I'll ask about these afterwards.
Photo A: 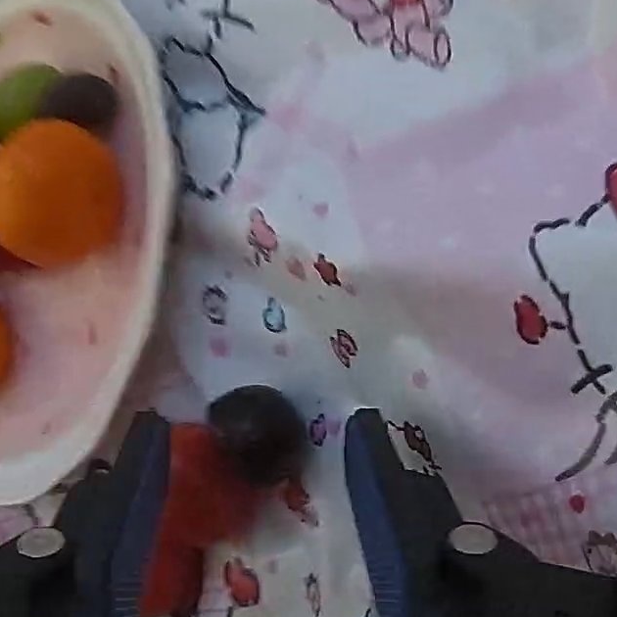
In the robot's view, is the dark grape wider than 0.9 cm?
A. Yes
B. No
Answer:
A
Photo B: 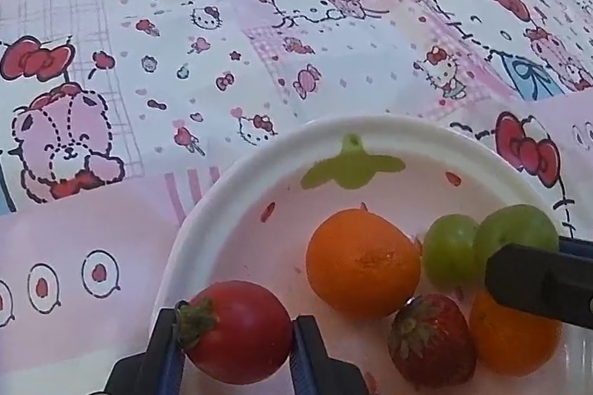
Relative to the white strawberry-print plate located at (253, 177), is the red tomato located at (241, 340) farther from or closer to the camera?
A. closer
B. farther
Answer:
A
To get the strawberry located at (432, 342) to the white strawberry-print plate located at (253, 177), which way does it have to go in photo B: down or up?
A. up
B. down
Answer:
A
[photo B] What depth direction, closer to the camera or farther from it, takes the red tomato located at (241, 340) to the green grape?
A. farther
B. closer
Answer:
A
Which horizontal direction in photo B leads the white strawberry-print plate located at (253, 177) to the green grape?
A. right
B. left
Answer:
A
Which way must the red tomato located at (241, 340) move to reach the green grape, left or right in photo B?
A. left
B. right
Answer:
B
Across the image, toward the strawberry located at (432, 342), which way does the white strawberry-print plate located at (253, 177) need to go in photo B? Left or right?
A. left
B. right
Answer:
B
